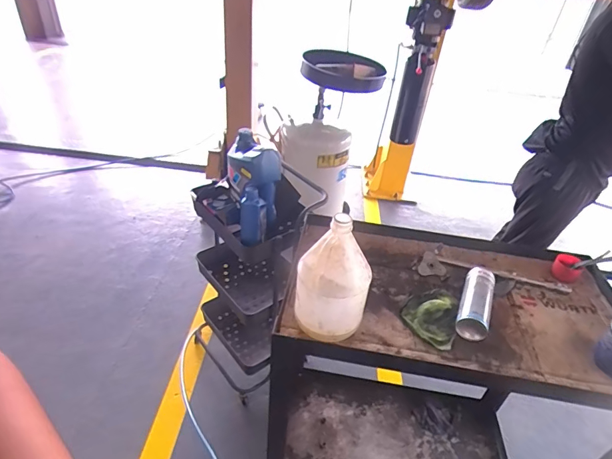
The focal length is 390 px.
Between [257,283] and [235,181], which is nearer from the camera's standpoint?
[235,181]

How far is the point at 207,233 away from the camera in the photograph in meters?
2.341

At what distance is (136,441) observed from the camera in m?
1.385

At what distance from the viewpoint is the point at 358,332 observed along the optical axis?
85.4cm

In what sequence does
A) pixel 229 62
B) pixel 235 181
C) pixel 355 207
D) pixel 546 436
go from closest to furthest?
pixel 235 181 < pixel 546 436 < pixel 229 62 < pixel 355 207

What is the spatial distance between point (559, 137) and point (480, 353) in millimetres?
967

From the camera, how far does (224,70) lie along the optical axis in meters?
2.345

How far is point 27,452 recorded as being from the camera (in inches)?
10.03

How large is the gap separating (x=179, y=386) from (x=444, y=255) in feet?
3.738

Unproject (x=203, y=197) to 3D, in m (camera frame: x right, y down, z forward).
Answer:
(-0.340, -0.107, 1.302)

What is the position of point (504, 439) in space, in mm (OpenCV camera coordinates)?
(749, 792, 1475)

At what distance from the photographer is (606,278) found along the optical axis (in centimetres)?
104.1

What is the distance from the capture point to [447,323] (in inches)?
34.45

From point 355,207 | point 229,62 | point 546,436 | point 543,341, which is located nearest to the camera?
point 543,341

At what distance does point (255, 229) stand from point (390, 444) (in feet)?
3.006

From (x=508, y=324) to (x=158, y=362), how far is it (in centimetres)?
134.2

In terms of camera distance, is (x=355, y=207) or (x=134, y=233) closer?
(x=134, y=233)

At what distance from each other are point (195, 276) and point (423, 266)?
1325mm

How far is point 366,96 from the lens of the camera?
2.435m

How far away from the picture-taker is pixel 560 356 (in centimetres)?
83.9

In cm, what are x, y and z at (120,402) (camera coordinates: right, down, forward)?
(-71.8, 66.9, 151.5)

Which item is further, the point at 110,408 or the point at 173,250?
the point at 173,250

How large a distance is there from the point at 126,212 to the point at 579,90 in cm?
248.6
